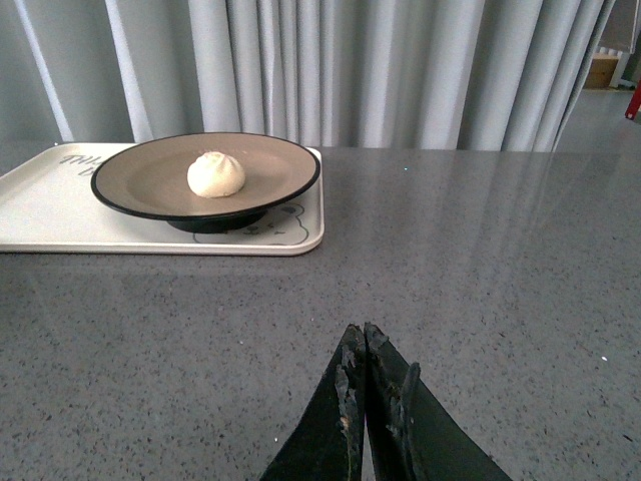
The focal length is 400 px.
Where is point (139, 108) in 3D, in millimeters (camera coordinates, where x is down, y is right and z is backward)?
(-205, -272, -594)

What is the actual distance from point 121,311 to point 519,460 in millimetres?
283

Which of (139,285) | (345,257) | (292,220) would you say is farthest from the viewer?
(292,220)

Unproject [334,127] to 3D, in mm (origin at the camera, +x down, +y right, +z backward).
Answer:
(-186, 20, -632)

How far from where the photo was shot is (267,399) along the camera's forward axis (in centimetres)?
24.0

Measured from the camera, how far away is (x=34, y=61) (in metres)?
0.61

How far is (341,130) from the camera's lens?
644mm

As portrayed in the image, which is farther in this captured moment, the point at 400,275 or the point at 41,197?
the point at 41,197

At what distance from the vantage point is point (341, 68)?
584 millimetres

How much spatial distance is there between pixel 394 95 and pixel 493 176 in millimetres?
193

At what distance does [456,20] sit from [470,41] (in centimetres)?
3.5

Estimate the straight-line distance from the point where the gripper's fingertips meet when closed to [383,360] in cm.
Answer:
1.9

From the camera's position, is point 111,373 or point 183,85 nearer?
point 111,373

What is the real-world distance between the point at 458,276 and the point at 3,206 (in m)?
0.49

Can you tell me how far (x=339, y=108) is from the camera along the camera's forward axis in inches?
24.32

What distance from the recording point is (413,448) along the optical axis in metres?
0.06

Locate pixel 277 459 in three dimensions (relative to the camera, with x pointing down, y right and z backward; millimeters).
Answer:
(34, -7, -62)

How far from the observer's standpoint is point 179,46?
1.908 ft

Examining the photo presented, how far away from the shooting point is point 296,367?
261mm

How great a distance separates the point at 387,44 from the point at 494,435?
0.51 m

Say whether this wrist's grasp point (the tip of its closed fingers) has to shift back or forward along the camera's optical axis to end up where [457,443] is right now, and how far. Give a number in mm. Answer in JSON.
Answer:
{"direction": "back", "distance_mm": 37}

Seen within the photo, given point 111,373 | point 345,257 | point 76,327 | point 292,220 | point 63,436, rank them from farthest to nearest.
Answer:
1. point 292,220
2. point 345,257
3. point 76,327
4. point 111,373
5. point 63,436

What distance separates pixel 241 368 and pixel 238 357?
0.01 m

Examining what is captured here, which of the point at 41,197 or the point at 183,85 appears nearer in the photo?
the point at 41,197

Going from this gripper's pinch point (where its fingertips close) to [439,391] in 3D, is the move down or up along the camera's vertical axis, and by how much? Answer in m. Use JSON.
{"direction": "down", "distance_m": 0.069}

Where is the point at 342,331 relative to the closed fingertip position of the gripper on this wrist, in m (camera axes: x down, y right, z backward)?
(0.040, 0.007, -0.191)

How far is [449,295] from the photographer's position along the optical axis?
1.080 ft
